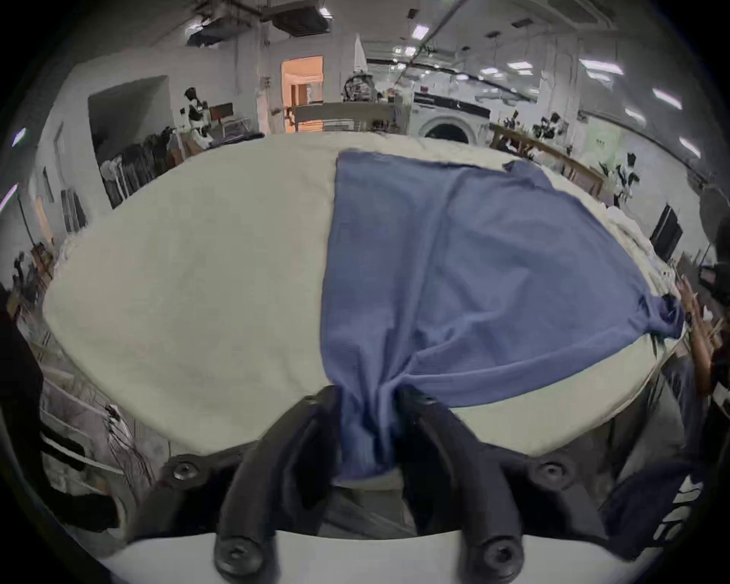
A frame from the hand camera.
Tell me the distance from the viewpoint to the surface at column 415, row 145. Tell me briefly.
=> Approximately 0.58 m.
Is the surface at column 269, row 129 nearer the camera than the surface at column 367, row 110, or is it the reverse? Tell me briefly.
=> The surface at column 367, row 110 sits closer.
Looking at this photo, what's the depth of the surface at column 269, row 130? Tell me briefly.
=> I'd estimate 4.52 m.
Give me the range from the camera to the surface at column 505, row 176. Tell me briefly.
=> Somewhere near 0.39 m.
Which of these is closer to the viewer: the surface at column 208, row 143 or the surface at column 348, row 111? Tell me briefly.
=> The surface at column 348, row 111 is in front.
